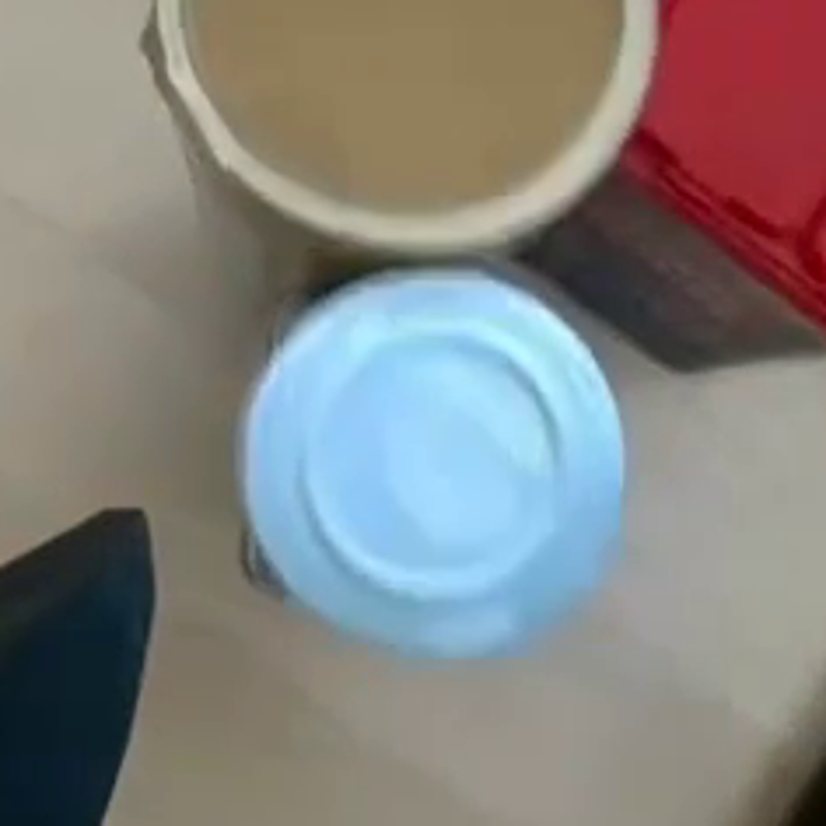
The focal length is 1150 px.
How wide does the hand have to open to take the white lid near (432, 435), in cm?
4.3 cm.
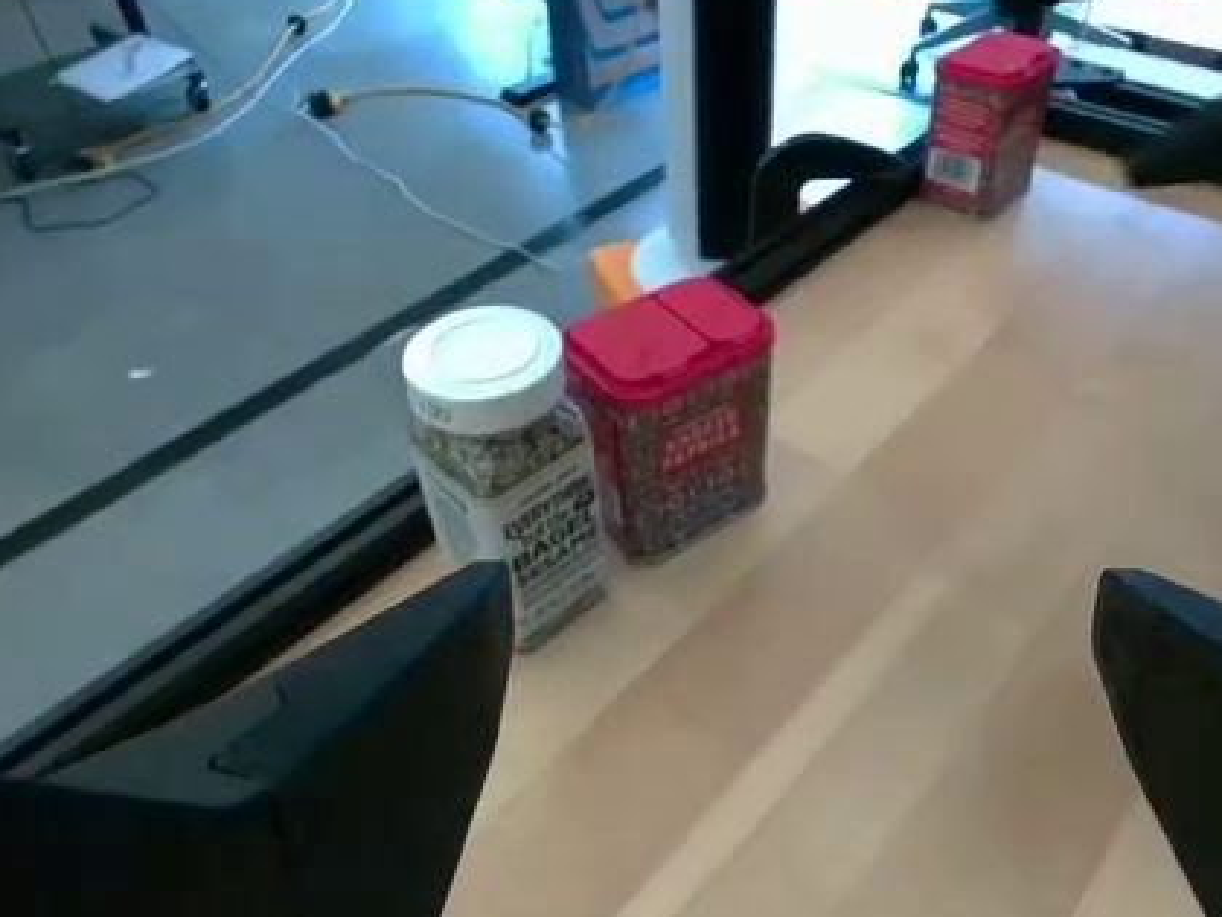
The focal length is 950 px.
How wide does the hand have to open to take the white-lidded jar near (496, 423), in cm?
5.2 cm.
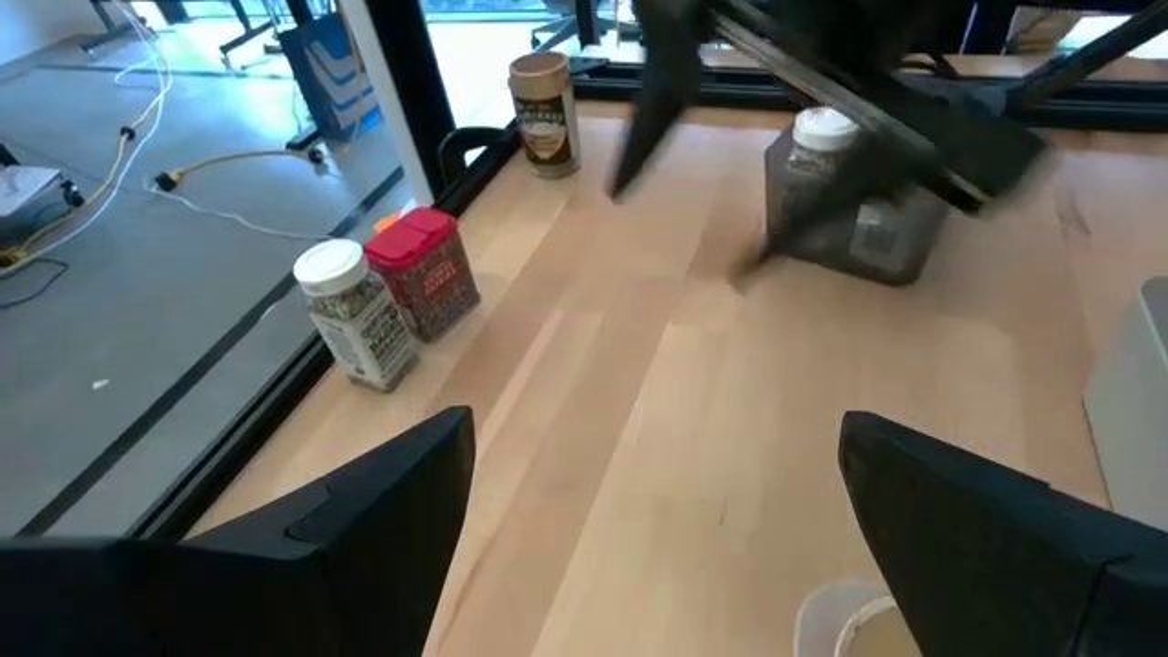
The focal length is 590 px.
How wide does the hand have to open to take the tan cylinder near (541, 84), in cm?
5.6 cm.
